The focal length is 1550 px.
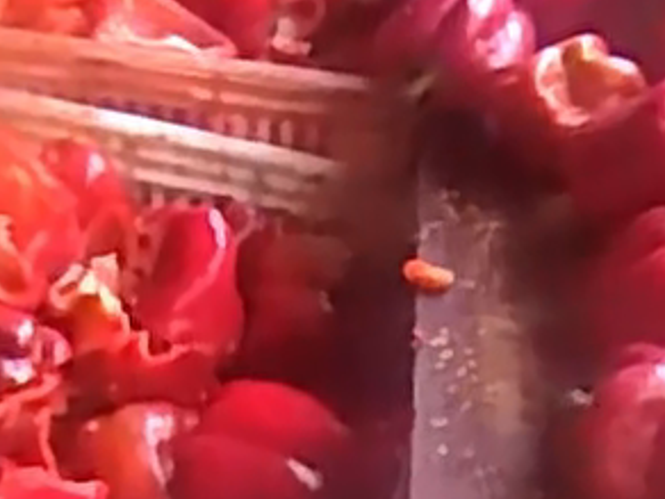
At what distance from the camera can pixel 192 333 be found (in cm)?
85.6

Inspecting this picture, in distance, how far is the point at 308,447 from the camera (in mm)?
782

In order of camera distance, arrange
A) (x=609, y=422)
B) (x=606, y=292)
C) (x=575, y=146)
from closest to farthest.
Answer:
1. (x=609, y=422)
2. (x=606, y=292)
3. (x=575, y=146)

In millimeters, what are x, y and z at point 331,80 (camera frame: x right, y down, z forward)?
(-1, -109, 1010)

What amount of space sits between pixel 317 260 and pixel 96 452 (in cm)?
17.1

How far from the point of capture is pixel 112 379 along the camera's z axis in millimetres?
826

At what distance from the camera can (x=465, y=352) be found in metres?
0.763

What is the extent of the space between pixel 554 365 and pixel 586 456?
3.16 inches

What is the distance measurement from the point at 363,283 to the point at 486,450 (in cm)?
16.9

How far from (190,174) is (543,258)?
0.253 m

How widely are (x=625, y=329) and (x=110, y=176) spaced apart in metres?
0.371

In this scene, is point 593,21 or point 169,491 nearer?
point 169,491

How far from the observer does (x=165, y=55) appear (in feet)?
3.464

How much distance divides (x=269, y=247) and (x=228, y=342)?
0.061 metres

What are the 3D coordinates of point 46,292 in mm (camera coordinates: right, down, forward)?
(-160, 24, 873)

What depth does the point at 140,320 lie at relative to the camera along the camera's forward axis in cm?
85.8

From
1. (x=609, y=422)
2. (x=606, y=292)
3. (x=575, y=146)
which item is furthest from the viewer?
(x=575, y=146)

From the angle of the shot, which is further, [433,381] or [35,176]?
[35,176]

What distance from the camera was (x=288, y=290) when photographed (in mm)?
881

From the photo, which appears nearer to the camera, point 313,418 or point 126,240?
point 313,418

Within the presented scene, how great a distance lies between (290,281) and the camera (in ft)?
2.901

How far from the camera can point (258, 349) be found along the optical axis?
0.867 m

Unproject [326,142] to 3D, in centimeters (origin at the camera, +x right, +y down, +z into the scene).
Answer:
(-0.4, -7.0, 102.5)
